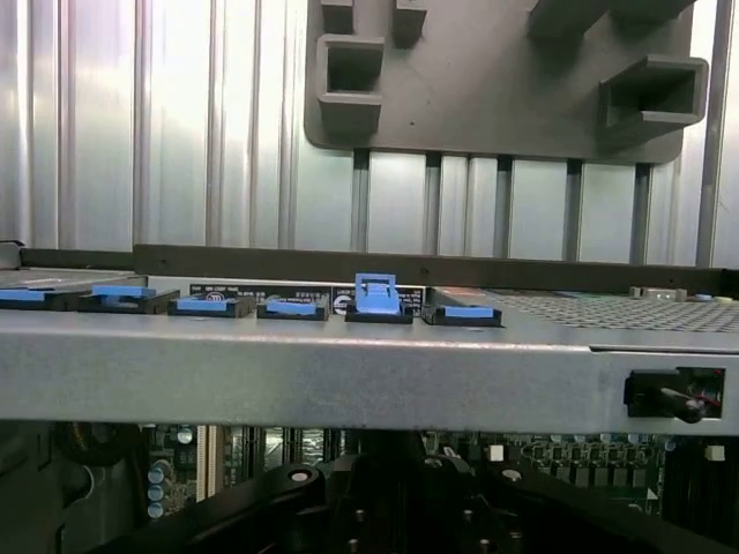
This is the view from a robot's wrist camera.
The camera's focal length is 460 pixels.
**Guess how far point (517, 442) is from the lens. A rough figure will do.**
239mm.

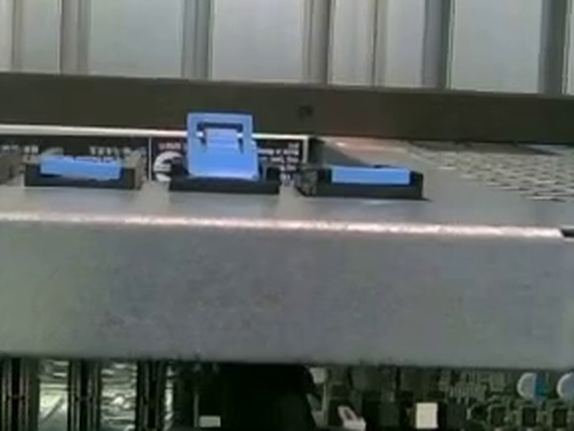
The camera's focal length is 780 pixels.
**Guess how far point (32, 14) is from the lens. A rough figure will do.**
239mm.

